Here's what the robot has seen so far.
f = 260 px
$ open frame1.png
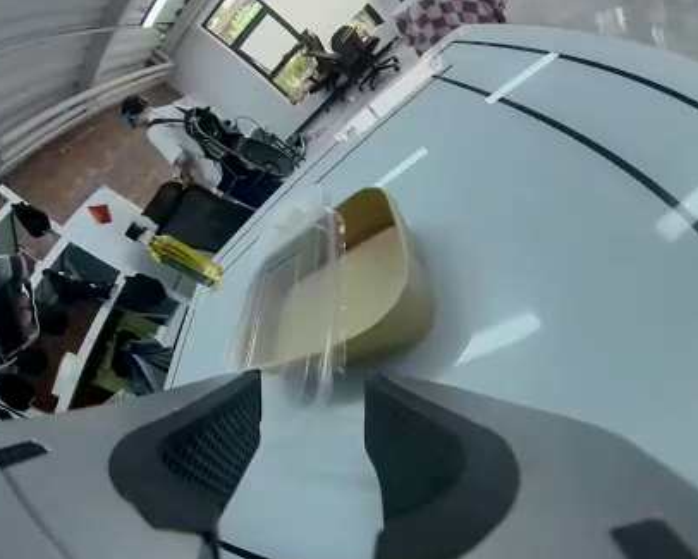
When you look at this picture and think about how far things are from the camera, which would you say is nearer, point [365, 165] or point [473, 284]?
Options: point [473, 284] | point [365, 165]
point [473, 284]
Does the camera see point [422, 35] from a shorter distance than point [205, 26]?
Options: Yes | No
Yes
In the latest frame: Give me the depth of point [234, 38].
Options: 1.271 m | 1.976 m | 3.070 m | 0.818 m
3.070 m
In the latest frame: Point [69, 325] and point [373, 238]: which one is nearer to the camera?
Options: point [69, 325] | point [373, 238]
point [373, 238]
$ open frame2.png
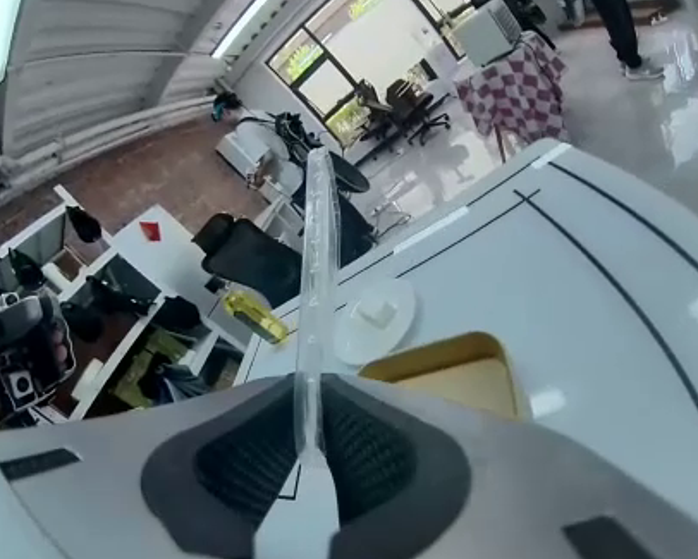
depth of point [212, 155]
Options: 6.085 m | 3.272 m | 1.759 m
3.272 m
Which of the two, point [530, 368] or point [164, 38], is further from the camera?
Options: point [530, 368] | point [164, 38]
point [164, 38]
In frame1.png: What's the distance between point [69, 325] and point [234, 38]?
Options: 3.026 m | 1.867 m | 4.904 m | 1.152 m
4.904 m
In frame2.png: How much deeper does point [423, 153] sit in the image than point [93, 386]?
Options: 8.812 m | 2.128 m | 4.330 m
2.128 m
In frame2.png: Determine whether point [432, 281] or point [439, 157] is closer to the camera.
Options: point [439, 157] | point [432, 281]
point [432, 281]
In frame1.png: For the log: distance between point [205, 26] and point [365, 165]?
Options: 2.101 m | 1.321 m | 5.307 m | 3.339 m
5.307 m
